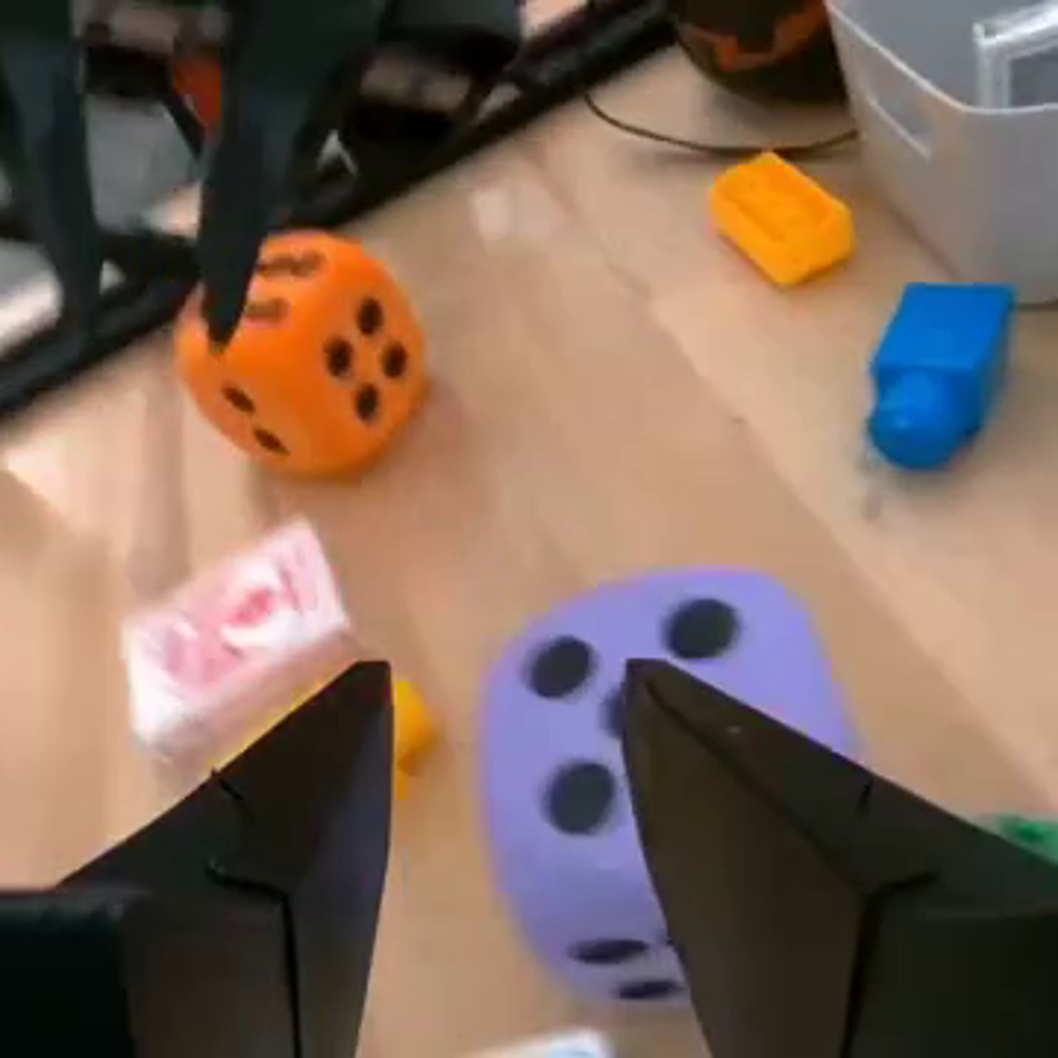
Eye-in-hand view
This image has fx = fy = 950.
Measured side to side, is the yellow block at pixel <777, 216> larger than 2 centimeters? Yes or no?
yes
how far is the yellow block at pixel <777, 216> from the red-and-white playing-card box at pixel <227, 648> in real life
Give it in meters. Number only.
0.280
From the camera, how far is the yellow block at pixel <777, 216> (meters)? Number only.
0.382
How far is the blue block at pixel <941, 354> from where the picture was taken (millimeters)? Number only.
290
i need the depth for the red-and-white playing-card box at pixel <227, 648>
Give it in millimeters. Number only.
367
